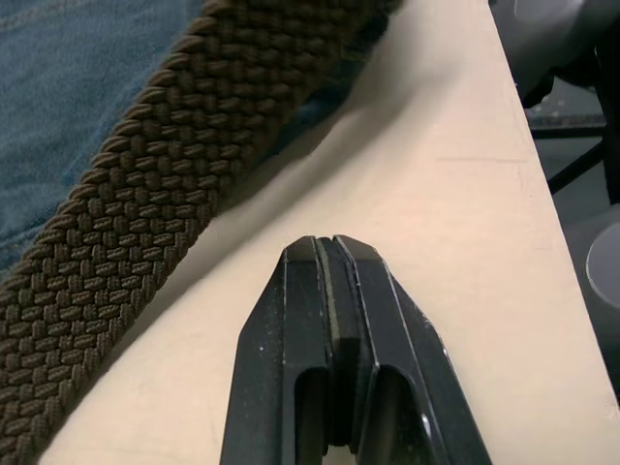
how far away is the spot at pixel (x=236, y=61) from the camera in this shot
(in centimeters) The distance between the lens and the spot at pixel (x=236, y=61) is 9.0 cm.
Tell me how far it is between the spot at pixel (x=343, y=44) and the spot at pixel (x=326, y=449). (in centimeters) The estimated distance from the spot at pixel (x=326, y=449) to the spot at pixel (x=343, y=44) is 9.3 cm.
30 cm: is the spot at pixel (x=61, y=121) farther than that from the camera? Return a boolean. false
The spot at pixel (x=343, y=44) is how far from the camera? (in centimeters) From where the picture was taken, the spot at pixel (x=343, y=44) is about 9.9 cm away.
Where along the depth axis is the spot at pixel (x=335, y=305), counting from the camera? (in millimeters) The spot at pixel (x=335, y=305) lies at roughly 66 mm from the camera.
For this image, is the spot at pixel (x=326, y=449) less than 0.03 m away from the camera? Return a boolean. false
